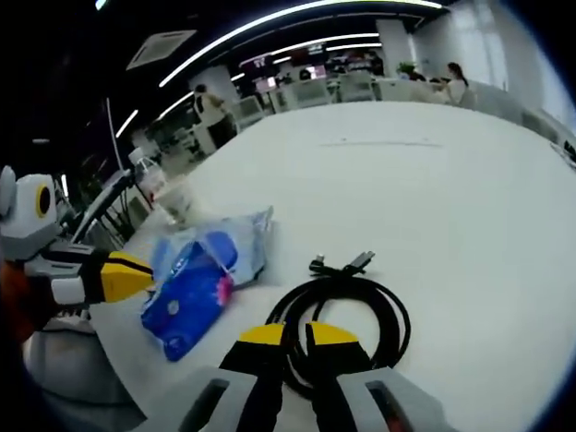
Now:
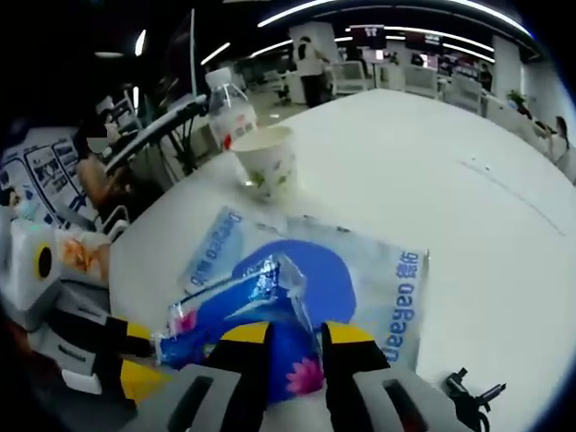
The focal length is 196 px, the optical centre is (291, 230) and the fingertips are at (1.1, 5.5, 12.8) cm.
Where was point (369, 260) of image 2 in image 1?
[240, 226]
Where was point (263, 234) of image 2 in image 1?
[184, 241]
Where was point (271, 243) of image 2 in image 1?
[189, 242]
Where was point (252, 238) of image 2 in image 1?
[178, 246]
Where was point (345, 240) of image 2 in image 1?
[227, 223]
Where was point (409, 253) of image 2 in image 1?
[261, 212]
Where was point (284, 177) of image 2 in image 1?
[189, 204]
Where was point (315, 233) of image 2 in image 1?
[211, 227]
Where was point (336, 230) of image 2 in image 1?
[222, 220]
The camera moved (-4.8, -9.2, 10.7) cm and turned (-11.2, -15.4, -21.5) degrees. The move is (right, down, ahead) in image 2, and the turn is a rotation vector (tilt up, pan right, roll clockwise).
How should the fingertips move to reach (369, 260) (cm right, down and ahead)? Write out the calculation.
Same point in image 1: (240, 226)
Lens distortion: small
Corrected for the turn = (240, 226) rotated by (11.2, 15.4, 21.5) degrees = (304, 180)
Shift in y = 180 − 260 = -80 px
Pixels from centre = 180 − 230 = -50 px
Depth = (focal length × move down − pixels from centre × move ahead) ÷ shift = (196 × (-9.2) − (-50) × 10.7) ÷ (-80) = (-1803.2 − (-535)) ÷ (-80) = -1268.2 ÷ (-80) = 15.9 cm
Right of the camera ≈ 6.7 cm
Down from the camera ≈ 2.6 cm
From the fingertips = (right, down, depth) − fingertips = (6.7, 2.6, 15.9) − (1.1, 5.5, 12.8) = (5.6, -2.9, 3.1) cm
Would closing now pinch that exact spot? no
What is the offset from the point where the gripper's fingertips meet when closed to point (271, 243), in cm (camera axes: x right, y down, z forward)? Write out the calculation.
Same point in image 1: (189, 242)
Lens distortion: small
Corrected for the turn = (189, 242) rotated by (11.2, 15.4, 21.5) degrees = (256, 178)
Shift in y = 178 − 243 = -65 px
Pixels from centre = 178 − 230 = -52 px
Depth = (focal length × move down − pixels from centre × move ahead) ÷ shift = (196 × (-9.2) − (-52) × 10.7) ÷ (-65) = (-1803.2 − (-556.4)) ÷ (-65) = -1246.8 ÷ (-65) = 19.2 cm
Right of the camera = (x − centre x) × depth ÷ focal length = (271 − 291) × 19.2 ÷ 196 = -2.0 cm
Down from the camera = (y − centre y) × depth ÷ focal length = (243 − 230) × 19.2 ÷ 196 = 1.3 cm
From the fingertips = (right, down, depth) − fingertips = (-2.0, 1.3, 19.2) − (1.1, 5.5, 12.8) = (-3.1, -4.2, 6.4) cm
Would closing now pinch that exact spot? no
